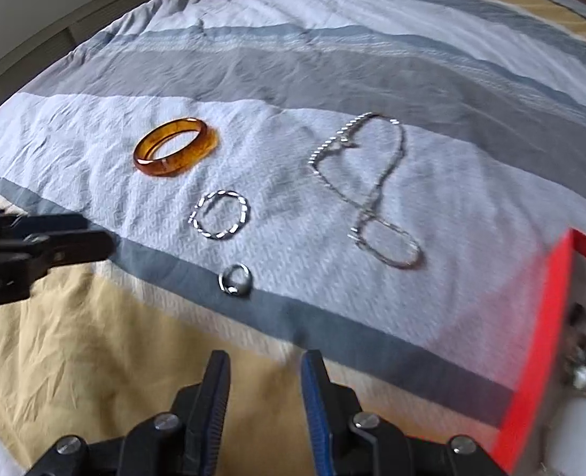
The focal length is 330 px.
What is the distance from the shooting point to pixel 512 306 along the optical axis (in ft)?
0.547

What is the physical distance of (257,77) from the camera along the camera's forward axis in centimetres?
35.0

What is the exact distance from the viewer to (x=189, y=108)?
0.324 meters

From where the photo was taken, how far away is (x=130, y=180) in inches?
10.34

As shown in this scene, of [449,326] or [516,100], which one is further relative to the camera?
[516,100]

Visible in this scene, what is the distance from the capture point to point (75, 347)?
16.9 centimetres

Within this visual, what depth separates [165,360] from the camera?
0.551ft

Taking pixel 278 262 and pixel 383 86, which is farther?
pixel 383 86

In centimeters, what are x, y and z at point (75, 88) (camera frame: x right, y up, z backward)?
(-36.0, 26.9, -42.8)

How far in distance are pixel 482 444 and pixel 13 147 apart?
61.3 centimetres

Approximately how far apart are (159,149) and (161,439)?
27.4cm

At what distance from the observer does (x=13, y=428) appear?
13.7cm

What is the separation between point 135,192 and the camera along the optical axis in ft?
0.824

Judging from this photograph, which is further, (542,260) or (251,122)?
(251,122)

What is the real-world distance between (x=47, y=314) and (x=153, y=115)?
9.43 inches

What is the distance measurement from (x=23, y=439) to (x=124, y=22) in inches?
35.50

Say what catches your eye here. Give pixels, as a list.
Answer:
- amber bangle (176, 146)
- silver chain necklace (369, 192)
- small silver bracelet (219, 215)
- silver ring (235, 280)

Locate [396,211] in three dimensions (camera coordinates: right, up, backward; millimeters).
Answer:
(69, 18, -211)
